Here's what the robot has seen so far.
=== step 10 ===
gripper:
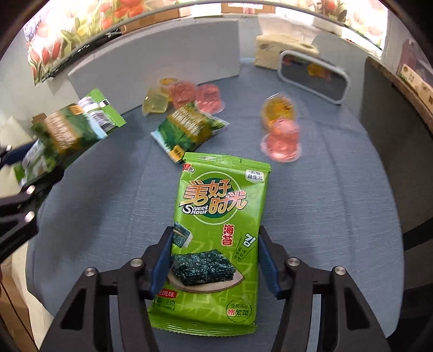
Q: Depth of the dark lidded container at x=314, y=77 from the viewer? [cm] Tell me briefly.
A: Around 20.4 centimeters.
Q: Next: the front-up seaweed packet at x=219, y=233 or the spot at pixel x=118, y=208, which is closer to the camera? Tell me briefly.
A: That's the front-up seaweed packet at x=219, y=233.
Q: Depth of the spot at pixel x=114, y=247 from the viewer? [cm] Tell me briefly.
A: Around 13.2 centimeters.
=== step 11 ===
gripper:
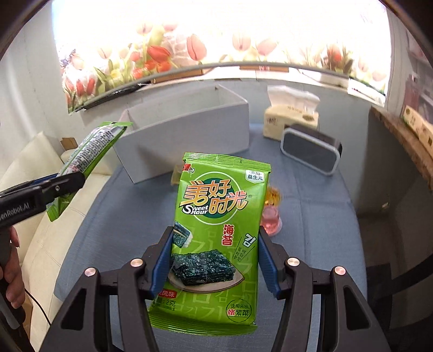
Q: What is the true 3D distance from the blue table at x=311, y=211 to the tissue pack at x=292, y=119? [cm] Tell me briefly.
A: About 21.5 centimeters apart.
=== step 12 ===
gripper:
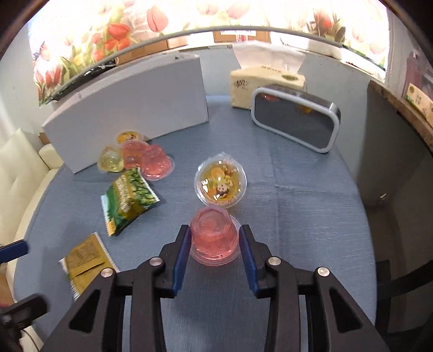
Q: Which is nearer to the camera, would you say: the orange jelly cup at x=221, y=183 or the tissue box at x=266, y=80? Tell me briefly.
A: Pretty sure it's the orange jelly cup.
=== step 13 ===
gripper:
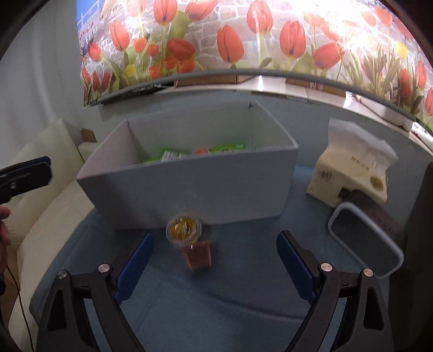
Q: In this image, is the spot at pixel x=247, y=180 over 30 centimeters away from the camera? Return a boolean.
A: false
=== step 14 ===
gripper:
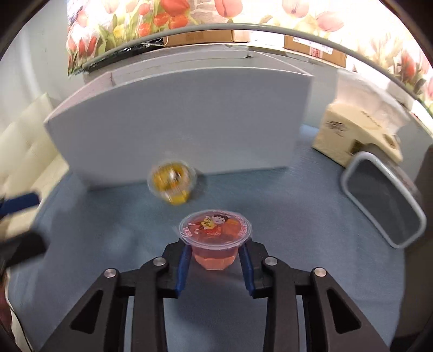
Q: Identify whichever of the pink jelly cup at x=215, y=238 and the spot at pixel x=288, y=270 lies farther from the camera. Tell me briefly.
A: The pink jelly cup at x=215, y=238, I'd say.
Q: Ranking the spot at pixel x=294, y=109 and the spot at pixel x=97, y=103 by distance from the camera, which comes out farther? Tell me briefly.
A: That's the spot at pixel x=294, y=109.
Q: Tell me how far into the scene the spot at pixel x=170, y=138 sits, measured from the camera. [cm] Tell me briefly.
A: It's roughly 15.0 centimeters from the lens.
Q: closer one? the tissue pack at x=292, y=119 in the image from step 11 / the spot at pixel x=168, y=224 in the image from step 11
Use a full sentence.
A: The spot at pixel x=168, y=224 in the image from step 11 sits closer.
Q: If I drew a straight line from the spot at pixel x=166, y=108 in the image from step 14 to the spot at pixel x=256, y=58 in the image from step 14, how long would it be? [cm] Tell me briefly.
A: Approximately 21.6 centimeters.
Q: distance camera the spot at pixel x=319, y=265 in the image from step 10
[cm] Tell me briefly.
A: Somewhere near 11.0 centimeters.
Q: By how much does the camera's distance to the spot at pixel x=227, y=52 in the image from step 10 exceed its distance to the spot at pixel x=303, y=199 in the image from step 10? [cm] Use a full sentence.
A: The spot at pixel x=227, y=52 in the image from step 10 is 7.9 centimeters farther back.
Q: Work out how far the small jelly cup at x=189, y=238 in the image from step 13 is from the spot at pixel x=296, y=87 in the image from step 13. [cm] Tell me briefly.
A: 50.4 centimeters
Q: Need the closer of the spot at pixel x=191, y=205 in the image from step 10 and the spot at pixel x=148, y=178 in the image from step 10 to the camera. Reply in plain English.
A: Going with the spot at pixel x=191, y=205 in the image from step 10.
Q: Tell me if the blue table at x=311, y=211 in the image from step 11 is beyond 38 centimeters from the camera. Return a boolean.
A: false
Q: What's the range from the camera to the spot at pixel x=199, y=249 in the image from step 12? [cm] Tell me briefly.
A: It's about 12.4 centimeters away.
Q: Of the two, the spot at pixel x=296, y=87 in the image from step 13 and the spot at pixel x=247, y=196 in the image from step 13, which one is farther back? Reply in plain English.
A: The spot at pixel x=296, y=87 in the image from step 13, by depth.
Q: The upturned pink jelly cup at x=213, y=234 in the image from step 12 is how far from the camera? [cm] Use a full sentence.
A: The upturned pink jelly cup at x=213, y=234 in the image from step 12 sits about 10.8 centimeters away.
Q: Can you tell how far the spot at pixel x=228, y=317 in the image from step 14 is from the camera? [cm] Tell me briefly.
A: Its depth is about 10.1 centimeters.
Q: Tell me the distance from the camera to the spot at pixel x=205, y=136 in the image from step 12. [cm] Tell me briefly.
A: The depth is 25.2 centimeters.
